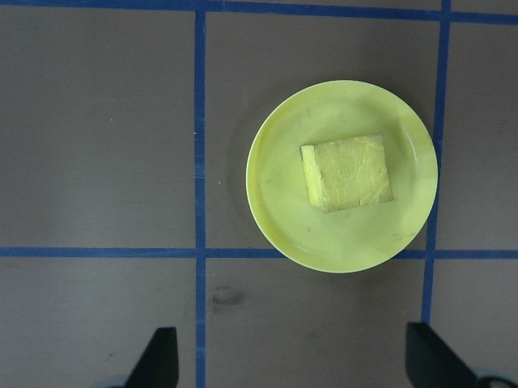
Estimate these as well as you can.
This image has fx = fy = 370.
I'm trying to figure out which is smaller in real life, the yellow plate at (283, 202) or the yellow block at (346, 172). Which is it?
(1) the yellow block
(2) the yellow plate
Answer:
(1) the yellow block
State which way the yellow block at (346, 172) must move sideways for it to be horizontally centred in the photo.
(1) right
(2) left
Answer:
(2) left
